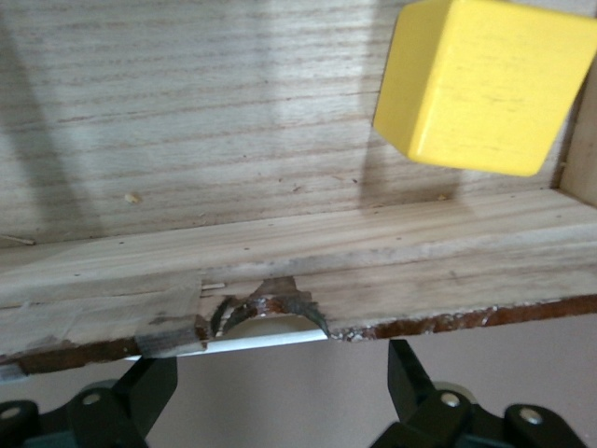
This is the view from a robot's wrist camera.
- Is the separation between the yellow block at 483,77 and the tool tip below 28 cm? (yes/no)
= yes
